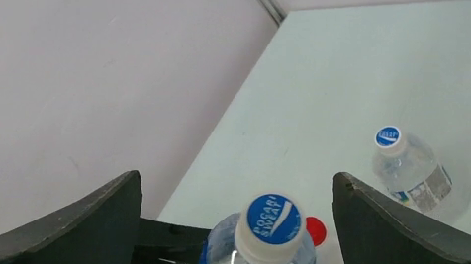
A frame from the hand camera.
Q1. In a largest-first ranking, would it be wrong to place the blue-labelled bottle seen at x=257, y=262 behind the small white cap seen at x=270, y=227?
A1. yes

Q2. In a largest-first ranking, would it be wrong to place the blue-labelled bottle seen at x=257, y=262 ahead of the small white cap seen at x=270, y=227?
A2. no

